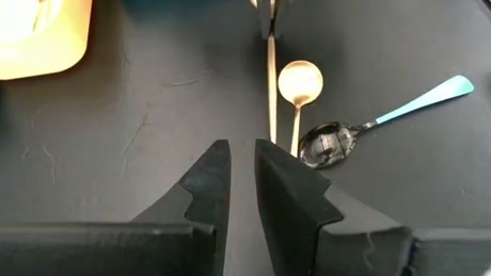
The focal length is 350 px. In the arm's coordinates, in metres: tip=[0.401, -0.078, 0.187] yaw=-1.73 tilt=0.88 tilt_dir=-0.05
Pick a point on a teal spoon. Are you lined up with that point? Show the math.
Teal spoon: at (327, 143)
Spot straight below the gripper: (255, 237)
Error right in the image ≈ 0.065 m
Error up in the image ≈ 0.073 m
Image right, in the arm's axes = (cos(yaw), sin(yaw)) = (cos(-1.73), sin(-1.73)) = (-0.159, -0.987)
Image up, in the arm's axes = (-sin(yaw), cos(yaw)) = (0.987, -0.159)
Move = error right * image right + error up * image up = 0.065 * (-0.159, -0.987) + 0.073 * (0.987, -0.159) = (0.062, -0.076) m
New position = tip + move = (0.401, -0.078) + (0.062, -0.076) = (0.463, -0.154) m
Length of the move = sqrt(0.062^2 + (-0.076)^2) = 0.098 m
Lined up (within 0.02 m)? 0.098 >= 0.02, so no
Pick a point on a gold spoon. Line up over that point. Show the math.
Gold spoon: at (301, 78)
Spot straight below the gripper: (255, 237)
Error right in the image ≈ 0.051 m
Error up in the image ≈ 0.131 m
Image right, in the arm's axes = (cos(yaw), sin(yaw)) = (cos(-1.73), sin(-1.73)) = (-0.159, -0.987)
Image up, in the arm's axes = (-sin(yaw), cos(yaw)) = (0.987, -0.159)
Move = error right * image right + error up * image up = 0.051 * (-0.159, -0.987) + 0.131 * (0.987, -0.159) = (0.121, -0.071) m
New position = tip + move = (0.401, -0.078) + (0.121, -0.071) = (0.522, -0.149) m
Length of the move = sqrt(0.121^2 + (-0.071)^2) = 0.140 m
Lined up before the move (within 0.02 m)? 0.140 >= 0.02, so no
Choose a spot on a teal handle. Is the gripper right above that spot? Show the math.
Teal handle: at (457, 87)
Spot straight below the gripper: (255, 237)
Error right in the image ≈ 0.183 m
Error up in the image ≈ 0.115 m
Image right, in the arm's axes = (cos(yaw), sin(yaw)) = (cos(-1.73), sin(-1.73)) = (-0.159, -0.987)
Image up, in the arm's axes = (-sin(yaw), cos(yaw)) = (0.987, -0.159)
Move = error right * image right + error up * image up = 0.183 * (-0.159, -0.987) + 0.115 * (0.987, -0.159) = (0.084, -0.199) m
New position = tip + move = (0.401, -0.078) + (0.084, -0.199) = (0.485, -0.277) m
Length of the move = sqrt(0.084^2 + (-0.199)^2) = 0.216 m
Lined up (within 0.02 m)? 0.216 >= 0.02, so no
